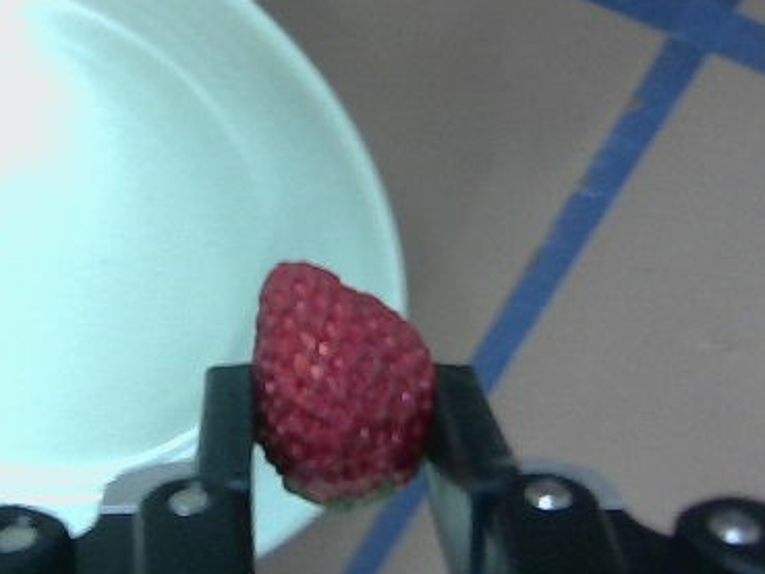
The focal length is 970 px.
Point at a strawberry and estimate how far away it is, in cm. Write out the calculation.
Position in the image: (343, 367)
Edges: (328, 501), (354, 289)
Size in pixels = √((354 - 328)² + (501 - 289)²) = 214 px
True size ≈ 3.1 cm
Distance from the camera = focal length × true size / size in pixels = 970 × 3.1 / 214 = 14.1 cm
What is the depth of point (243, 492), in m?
0.12
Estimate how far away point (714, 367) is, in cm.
24.7
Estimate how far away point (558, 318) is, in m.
0.24
